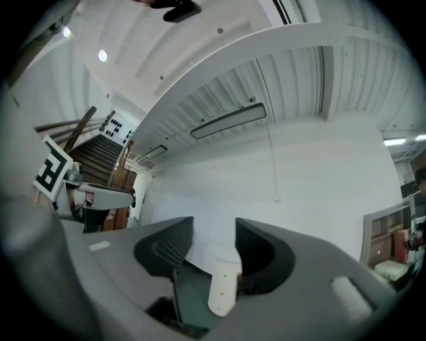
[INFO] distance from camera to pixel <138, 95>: 3.79 m.
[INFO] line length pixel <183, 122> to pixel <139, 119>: 6.27 m.
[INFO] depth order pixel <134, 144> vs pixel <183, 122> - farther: Pixel <134, 144>.
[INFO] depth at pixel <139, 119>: 5.45 m.
